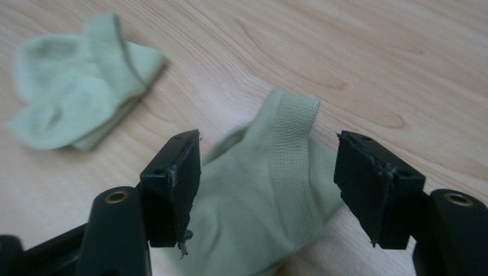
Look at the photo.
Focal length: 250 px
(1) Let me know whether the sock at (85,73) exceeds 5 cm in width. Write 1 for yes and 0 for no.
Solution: 1
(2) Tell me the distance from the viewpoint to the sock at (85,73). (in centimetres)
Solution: 15.4
